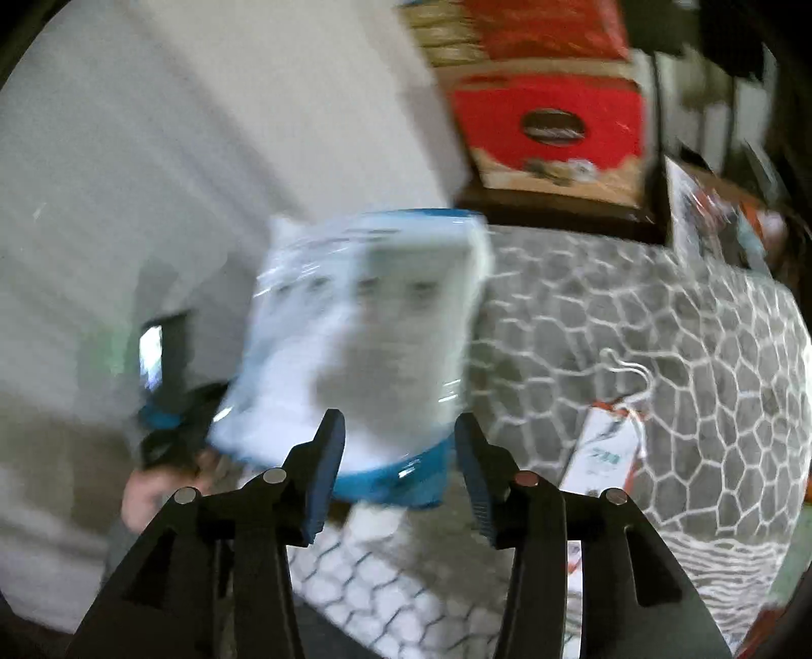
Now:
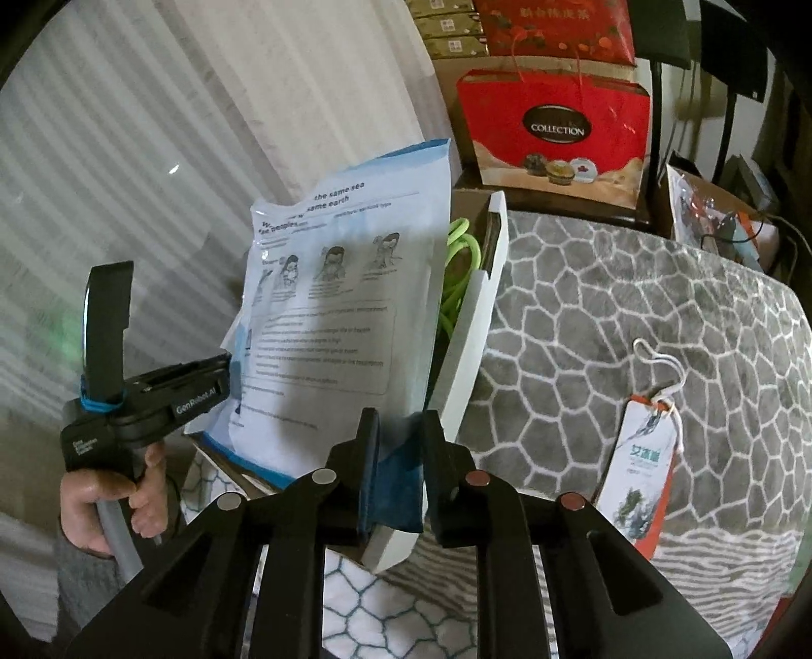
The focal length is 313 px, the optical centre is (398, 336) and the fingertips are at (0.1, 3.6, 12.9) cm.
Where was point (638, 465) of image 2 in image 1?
[597, 467]
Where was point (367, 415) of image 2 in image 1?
[329, 417]
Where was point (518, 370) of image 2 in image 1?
[489, 377]
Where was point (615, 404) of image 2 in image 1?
[577, 409]
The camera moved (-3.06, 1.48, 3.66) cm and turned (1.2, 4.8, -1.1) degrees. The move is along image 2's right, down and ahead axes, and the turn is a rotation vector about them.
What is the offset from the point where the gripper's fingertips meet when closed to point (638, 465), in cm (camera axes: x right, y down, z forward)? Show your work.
In image 1: (597, 467)
Lens distortion: too large to triangulate
Estimated depth ≈ 14.0 cm
Right of the camera ≈ 15.0 cm
Down from the camera ≈ 8.1 cm
From the fingertips = (right, down, depth) - fingertips = (15.0, 8.1, 14.0) - (0.1, 3.6, 12.9) = (14.9, 4.5, 1.1) cm
Is that point where the fingertips would close? no
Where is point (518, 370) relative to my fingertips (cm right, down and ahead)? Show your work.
In image 1: (489, 377)
Lens distortion: small
Without the rotation = (489, 377) rotated by (-1.2, -4.8, 1.1) degrees = (461, 384)
Disparity in x = 461 - 518 = -57 px
Pixels from centre = 461 - 398 = 63 px
Depth = (focal length · move right - pixels from centre · move ahead) / disparity = (313 · (-3.06) - 63 · 3.66) / (-57) = (-957.78 - 230.58) / (-57) = -1188.36 / (-57) = 20.8 cm
Right of the camera ≈ 8.5 cm
Down from the camera ≈ 2.4 cm
From the fingertips = (right, down, depth) - fingertips = (8.5, 2.4, 20.8) - (0.1, 3.6, 12.9) = (8.4, -1.2, 7.9) cm
Is that point where the fingertips would close? no
